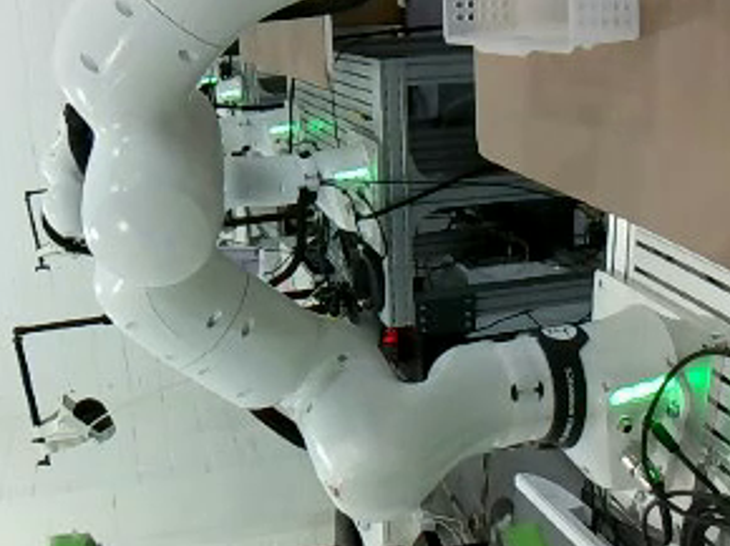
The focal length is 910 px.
[request] Work out how far the spot at pixel column 373, row 323 is from the camera's viewpoint. [m] No need to be exact.
[reply] 2.0 metres
[request] Work out how far the spot at pixel column 547, row 398 is from the camera's viewpoint. [m] No need to be exact.
[reply] 0.9 metres
[request] Work out how far the spot at pixel column 597, row 26 is from the camera's viewpoint. [m] No need to be exact.
[reply] 0.7 metres
[request] Work out how far the spot at pixel column 336, row 225 is from the camera's viewpoint. [m] No need to be exact.
[reply] 2.0 metres
